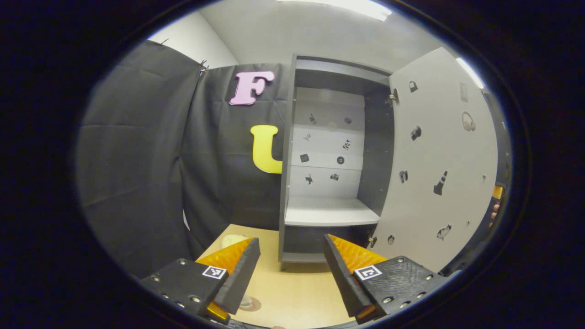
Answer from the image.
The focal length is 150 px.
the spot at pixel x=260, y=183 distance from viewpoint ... 94.5 cm
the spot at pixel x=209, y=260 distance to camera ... 8.4 cm
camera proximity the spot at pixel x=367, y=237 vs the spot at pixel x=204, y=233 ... the spot at pixel x=367, y=237
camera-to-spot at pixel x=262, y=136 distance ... 91.2 cm
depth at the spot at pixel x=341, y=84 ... 56.0 cm
